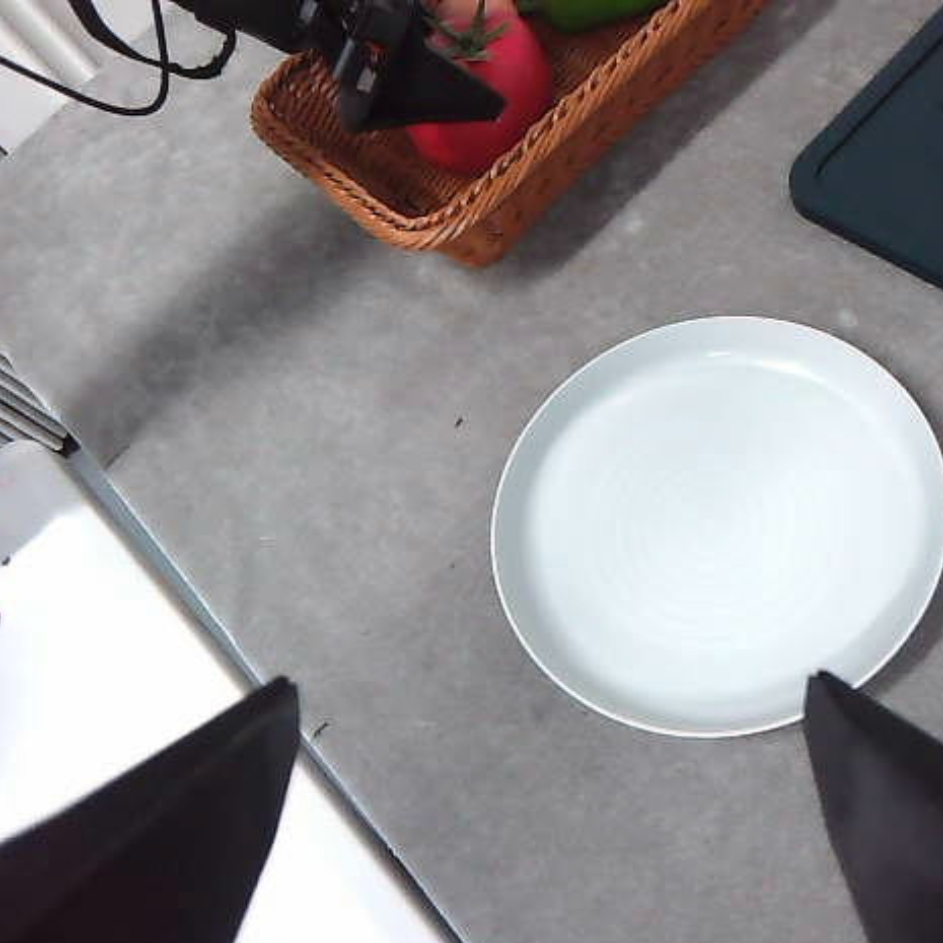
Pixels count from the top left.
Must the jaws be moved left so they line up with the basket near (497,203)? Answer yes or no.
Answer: Yes
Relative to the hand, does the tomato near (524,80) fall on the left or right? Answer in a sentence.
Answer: To center on the tomato near (524,80), the arm must translate left.
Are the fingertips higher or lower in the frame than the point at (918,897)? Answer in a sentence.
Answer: The fingertips are higher in the frame.
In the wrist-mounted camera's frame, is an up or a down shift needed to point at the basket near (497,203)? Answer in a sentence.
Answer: For the fingers to point right at the basket near (497,203), the wrist-cam view says move up.
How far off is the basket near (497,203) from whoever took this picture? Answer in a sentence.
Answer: Seen from the camera, the basket near (497,203) lies at a depth of 437 mm.
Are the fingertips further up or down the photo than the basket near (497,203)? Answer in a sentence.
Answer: The fingertips are further down in the photo.
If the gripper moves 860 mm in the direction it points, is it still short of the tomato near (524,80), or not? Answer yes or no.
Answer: No
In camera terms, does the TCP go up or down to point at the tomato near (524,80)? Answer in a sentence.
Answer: To be aimed dead at the tomato near (524,80), I should move in my camera view up.
